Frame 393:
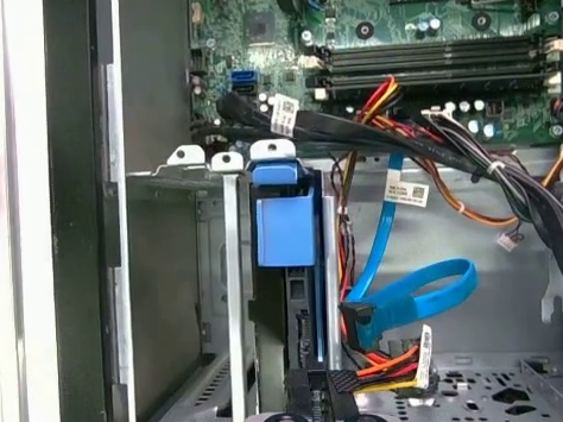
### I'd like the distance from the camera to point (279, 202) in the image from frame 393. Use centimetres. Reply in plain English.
Point (279, 202) in the image from frame 393 sits about 17.9 cm away.

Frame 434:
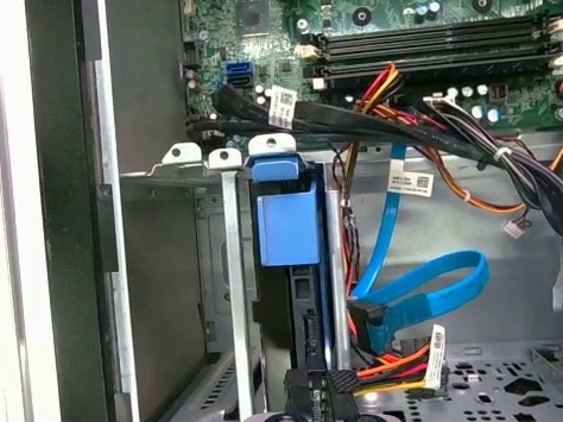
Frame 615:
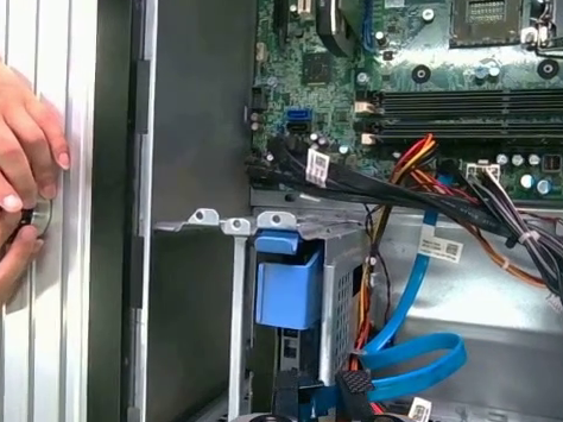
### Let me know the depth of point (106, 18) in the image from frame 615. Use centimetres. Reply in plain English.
It's about 20.3 cm away.

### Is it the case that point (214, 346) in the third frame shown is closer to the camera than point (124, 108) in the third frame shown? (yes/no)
no

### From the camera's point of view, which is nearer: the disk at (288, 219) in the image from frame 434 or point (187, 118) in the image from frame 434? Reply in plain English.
The disk at (288, 219) in the image from frame 434 is in front.

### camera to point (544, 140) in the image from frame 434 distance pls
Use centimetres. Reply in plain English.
The camera is 29.4 cm from point (544, 140) in the image from frame 434.

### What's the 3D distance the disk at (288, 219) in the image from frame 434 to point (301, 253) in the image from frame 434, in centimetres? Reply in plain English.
About 1.3 cm apart.

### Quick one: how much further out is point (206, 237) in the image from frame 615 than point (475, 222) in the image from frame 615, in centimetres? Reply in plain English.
Looks like 5.5 cm.

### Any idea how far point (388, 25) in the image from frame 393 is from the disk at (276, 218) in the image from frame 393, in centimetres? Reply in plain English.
Straight line: 19.5 cm.

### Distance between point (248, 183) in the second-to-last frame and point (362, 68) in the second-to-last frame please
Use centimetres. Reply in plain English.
That's roughly 15.3 cm.

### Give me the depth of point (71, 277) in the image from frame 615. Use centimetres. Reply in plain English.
It's about 43.9 cm away.

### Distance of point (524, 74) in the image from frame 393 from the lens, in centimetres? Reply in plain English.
Close to 29.1 cm.

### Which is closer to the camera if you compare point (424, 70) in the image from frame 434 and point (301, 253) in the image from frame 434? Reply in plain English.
Pretty sure it's point (301, 253) in the image from frame 434.

